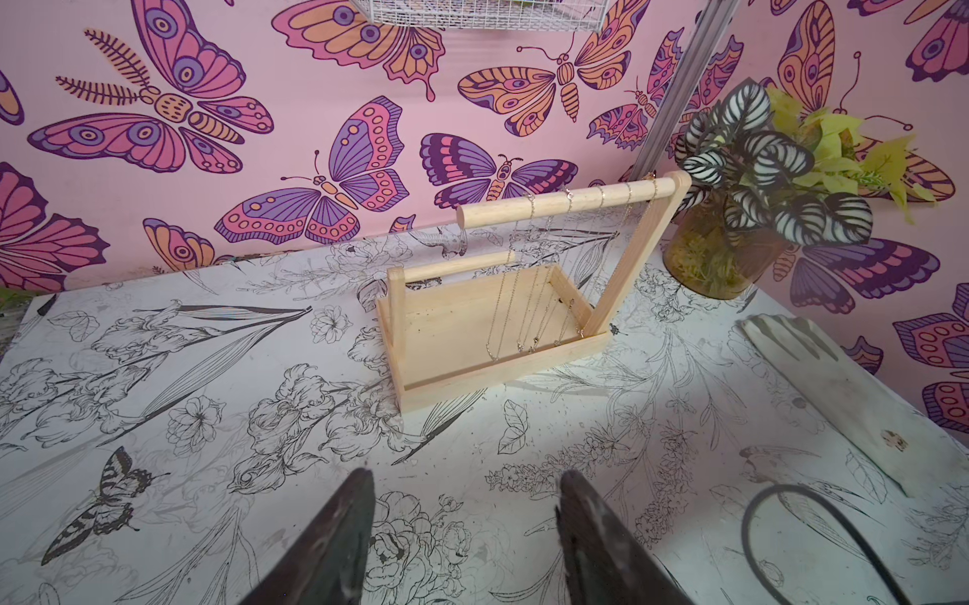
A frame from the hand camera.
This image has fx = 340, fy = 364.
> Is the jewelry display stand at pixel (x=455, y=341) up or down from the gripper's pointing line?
In the gripper frame, pointing straight at the jewelry display stand at pixel (x=455, y=341) requires the gripper to move down.
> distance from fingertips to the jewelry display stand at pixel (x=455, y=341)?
The jewelry display stand at pixel (x=455, y=341) is 14.9 in away.
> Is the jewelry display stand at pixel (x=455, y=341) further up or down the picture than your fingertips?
The jewelry display stand at pixel (x=455, y=341) is further up in the picture.
